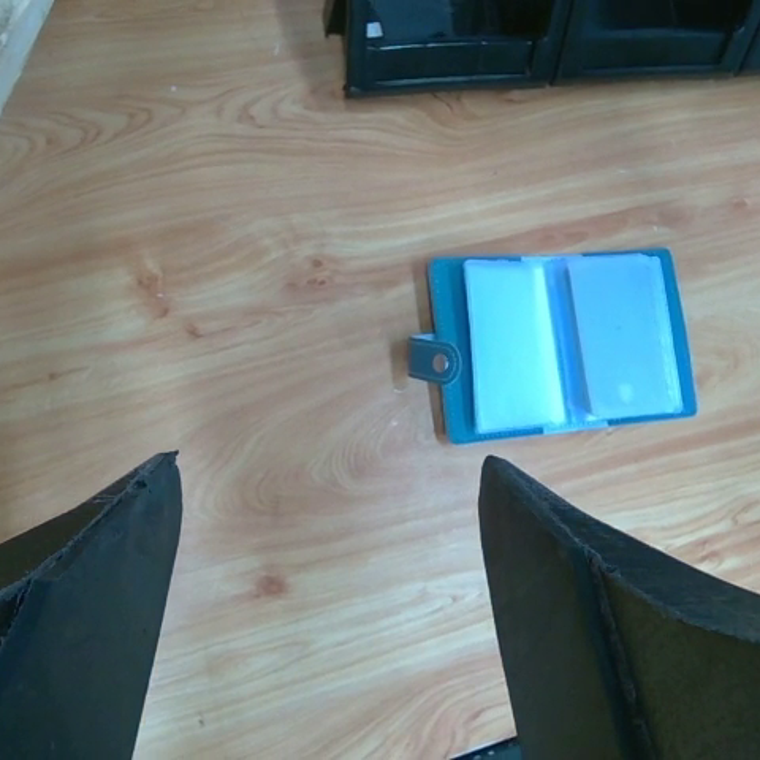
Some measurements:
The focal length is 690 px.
the holder at x=520, y=352 offset from gripper (L/R): right: 10.4 cm
